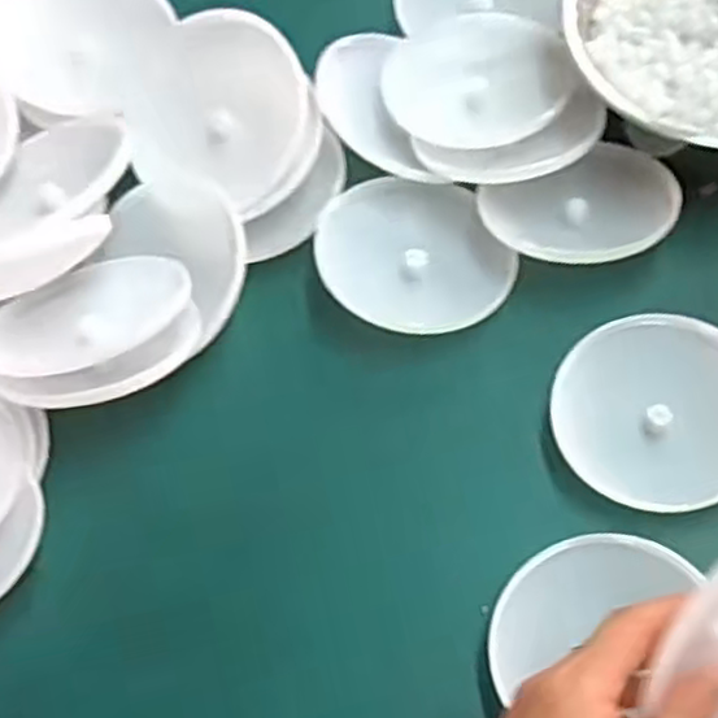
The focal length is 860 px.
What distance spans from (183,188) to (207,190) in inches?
0.55

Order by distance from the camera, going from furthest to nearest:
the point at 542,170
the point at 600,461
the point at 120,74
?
the point at 120,74 > the point at 542,170 > the point at 600,461

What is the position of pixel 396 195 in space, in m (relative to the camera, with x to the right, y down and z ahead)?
(0.024, -0.089, 0.531)

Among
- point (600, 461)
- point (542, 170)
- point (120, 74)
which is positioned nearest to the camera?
point (600, 461)

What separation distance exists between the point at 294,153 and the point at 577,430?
0.229 meters

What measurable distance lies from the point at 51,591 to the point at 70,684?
5.3 centimetres

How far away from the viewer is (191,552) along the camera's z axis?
0.517 meters

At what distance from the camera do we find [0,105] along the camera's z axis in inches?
22.01

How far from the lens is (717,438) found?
1.441 ft

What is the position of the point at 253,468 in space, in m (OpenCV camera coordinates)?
(-0.064, 0.071, 0.536)

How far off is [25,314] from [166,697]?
0.226m

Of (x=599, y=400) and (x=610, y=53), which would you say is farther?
(x=610, y=53)

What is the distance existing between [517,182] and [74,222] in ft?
0.821

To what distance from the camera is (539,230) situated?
52.0 cm

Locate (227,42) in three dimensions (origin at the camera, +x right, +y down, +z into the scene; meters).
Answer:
(-0.072, -0.173, 0.555)

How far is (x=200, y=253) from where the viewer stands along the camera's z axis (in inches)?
21.19

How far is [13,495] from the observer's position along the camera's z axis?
441 millimetres

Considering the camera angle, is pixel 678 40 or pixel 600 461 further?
pixel 678 40

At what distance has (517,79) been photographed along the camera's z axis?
562 mm

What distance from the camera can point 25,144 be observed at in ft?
1.868

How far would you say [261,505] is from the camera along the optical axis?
0.534 metres

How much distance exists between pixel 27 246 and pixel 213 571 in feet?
0.679
